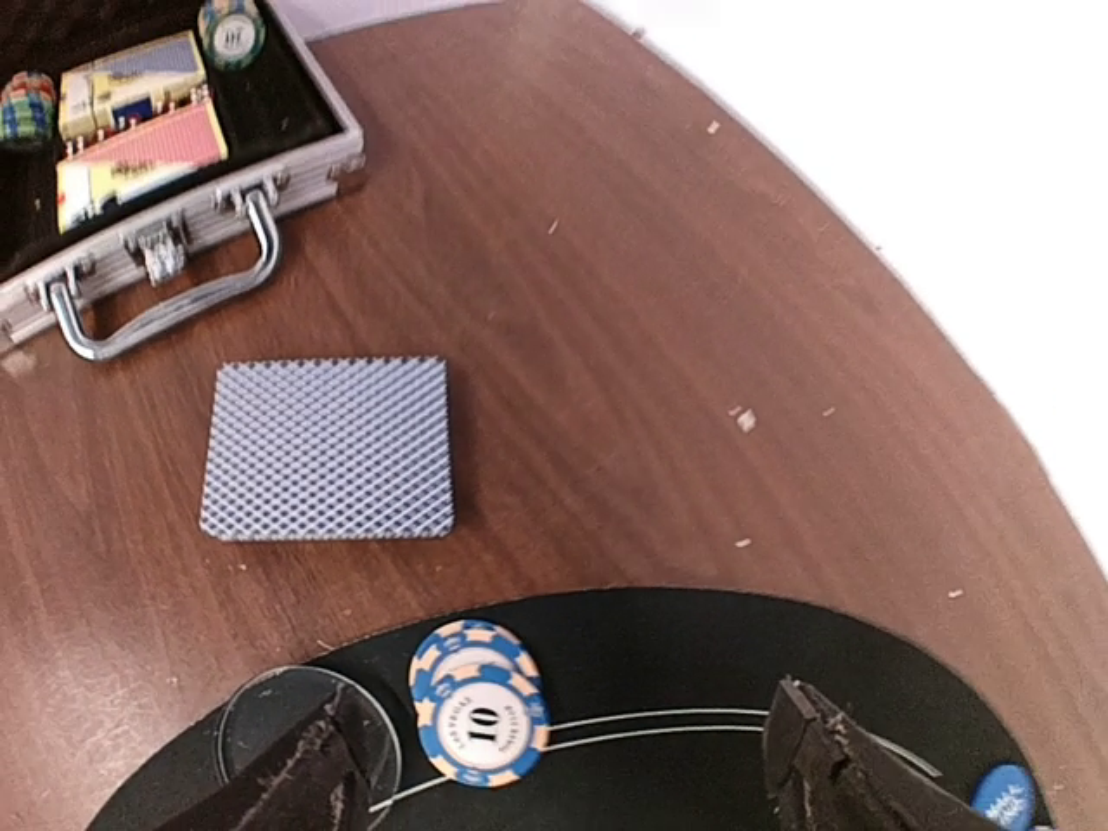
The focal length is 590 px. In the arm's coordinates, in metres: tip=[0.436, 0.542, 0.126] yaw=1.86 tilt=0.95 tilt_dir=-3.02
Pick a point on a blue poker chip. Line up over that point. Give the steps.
Blue poker chip: at (482, 719)
Where the gripper would land: (512, 721)
Error right in the image ≈ -0.009 m
Error up in the image ≈ 0.001 m
Image right, in the arm's axes = (cos(yaw), sin(yaw)) = (cos(1.86), sin(1.86)) = (-0.285, 0.958)
Image up, in the arm's axes = (-sin(yaw), cos(yaw)) = (-0.958, -0.285)
Move = error right × image right + error up × image up = -0.009 × (-0.285, 0.958) + 0.001 × (-0.958, -0.285) = (0.002, -0.009) m
Target = tip + move = (0.436, 0.542) + (0.002, -0.009) = (0.438, 0.533) m
Distance to move = √(0.002² + (-0.009)²) = 0.009 m
Lined up before the move (within 0.02 m)? 0.009 < 0.02, so yes
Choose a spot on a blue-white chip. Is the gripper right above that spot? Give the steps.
Blue-white chip: at (1006, 792)
Where the gripper would land: (512, 721)
Error right in the image ≈ 0.231 m
Error up in the image ≈ -0.068 m
Image right, in the arm's axes = (cos(yaw), sin(yaw)) = (cos(1.86), sin(1.86)) = (-0.285, 0.958)
Image up, in the arm's axes = (-sin(yaw), cos(yaw)) = (-0.958, -0.285)
Move = error right × image right + error up × image up = 0.231 × (-0.285, 0.958) + (-0.068) × (-0.958, -0.285) = (-0.001, 0.241) m
Target = tip + move = (0.436, 0.542) + (-0.001, 0.241) = (0.435, 0.783) m
Distance to move = √((-0.001)² + 0.241²) = 0.241 m
Lined up (within 0.02 m)? 0.241 ≥ 0.02, so no
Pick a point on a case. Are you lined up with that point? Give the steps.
Case: at (289, 130)
Where the gripper would land: (512, 721)
Error right in the image ≈ -0.119 m
Error up in the image ≈ 0.238 m
Image right, in the arm's axes = (cos(yaw), sin(yaw)) = (cos(1.86), sin(1.86)) = (-0.285, 0.958)
Image up, in the arm's axes = (-sin(yaw), cos(yaw)) = (-0.958, -0.285)
Move = error right × image right + error up × image up = -0.119 × (-0.285, 0.958) + 0.238 × (-0.958, -0.285) = (-0.194, -0.182) m
Target = tip + move = (0.436, 0.542) + (-0.194, -0.182) = (0.242, 0.360) m
Distance to move = √((-0.194)² + (-0.182)²) = 0.266 m
Lined up (within 0.02 m)? 0.266 ≥ 0.02, so no
